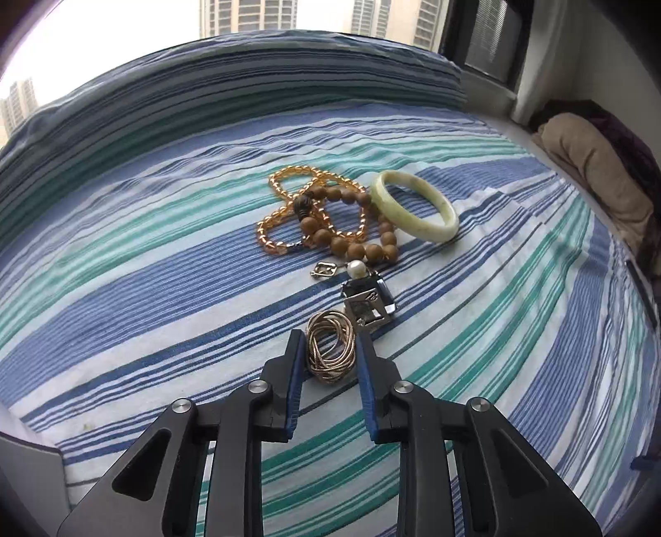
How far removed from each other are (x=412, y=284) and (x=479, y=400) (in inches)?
3.79

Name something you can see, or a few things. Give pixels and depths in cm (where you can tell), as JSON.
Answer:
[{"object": "striped bedsheet", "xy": [124, 256], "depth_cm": 14.7}, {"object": "wooden bead bracelet", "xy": [351, 244]}, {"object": "pearl", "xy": [356, 269], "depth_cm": 14.9}, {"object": "square silver pendant", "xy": [369, 304], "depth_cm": 13.7}, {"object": "coiled gold chain", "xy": [331, 351]}, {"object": "striped pillow", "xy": [248, 74], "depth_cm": 26.2}]

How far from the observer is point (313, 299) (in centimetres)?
14.4

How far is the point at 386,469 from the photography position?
9.2 centimetres

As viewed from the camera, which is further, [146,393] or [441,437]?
[146,393]

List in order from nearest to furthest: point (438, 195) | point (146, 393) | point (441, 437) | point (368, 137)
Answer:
point (441, 437)
point (146, 393)
point (438, 195)
point (368, 137)

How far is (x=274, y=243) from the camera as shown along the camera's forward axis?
16.3 centimetres

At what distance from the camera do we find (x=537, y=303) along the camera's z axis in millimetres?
156

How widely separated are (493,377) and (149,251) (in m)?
0.245

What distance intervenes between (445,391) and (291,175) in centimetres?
20.2

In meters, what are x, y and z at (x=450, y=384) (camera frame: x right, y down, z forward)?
(0.067, 0.061, 0.119)

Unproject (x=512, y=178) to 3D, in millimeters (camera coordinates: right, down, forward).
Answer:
(273, -141, 285)

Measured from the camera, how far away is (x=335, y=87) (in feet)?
1.105

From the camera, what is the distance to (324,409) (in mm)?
109

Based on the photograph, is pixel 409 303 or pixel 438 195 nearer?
pixel 409 303

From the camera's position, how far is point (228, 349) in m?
0.122

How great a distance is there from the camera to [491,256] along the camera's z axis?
0.587 feet

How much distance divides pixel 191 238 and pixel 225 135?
0.175m
